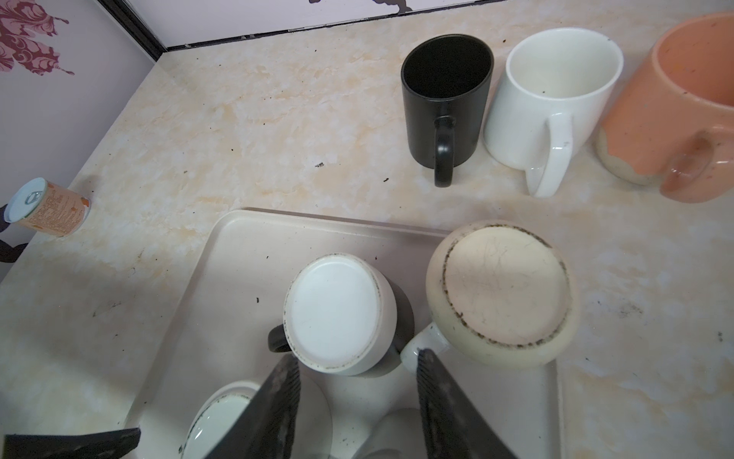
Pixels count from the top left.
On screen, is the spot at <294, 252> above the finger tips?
yes
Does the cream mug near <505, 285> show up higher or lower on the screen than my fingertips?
higher
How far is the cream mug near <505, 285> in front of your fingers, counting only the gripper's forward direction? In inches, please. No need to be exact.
about 2 in
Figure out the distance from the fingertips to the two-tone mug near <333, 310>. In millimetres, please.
about 70 mm
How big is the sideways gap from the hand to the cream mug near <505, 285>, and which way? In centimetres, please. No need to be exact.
9 cm right
